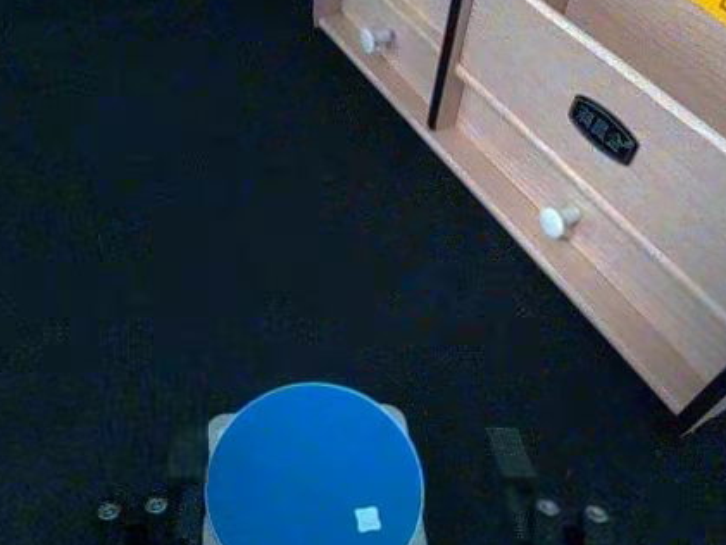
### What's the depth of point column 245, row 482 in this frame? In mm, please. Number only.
165

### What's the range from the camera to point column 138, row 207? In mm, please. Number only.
285

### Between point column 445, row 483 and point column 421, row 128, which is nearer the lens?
point column 445, row 483

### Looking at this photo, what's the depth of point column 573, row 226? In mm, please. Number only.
275

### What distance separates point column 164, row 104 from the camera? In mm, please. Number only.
327

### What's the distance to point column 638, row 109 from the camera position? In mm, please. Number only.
221

